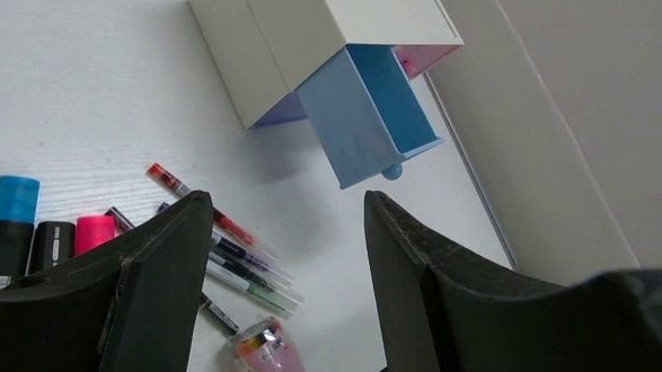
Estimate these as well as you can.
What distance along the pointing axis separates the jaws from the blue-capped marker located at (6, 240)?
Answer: I'd say 4.9 cm.
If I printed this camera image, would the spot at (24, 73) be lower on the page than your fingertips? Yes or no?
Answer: No.
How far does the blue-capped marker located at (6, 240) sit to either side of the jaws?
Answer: It comes to 18.2 cm left.
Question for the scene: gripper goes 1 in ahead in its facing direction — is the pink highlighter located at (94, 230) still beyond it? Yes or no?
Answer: yes
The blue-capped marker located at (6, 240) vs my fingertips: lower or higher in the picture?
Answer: In the picture, the blue-capped marker located at (6, 240) appears lower than the fingertips.
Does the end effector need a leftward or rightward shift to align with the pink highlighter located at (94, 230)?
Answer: The answer is left.
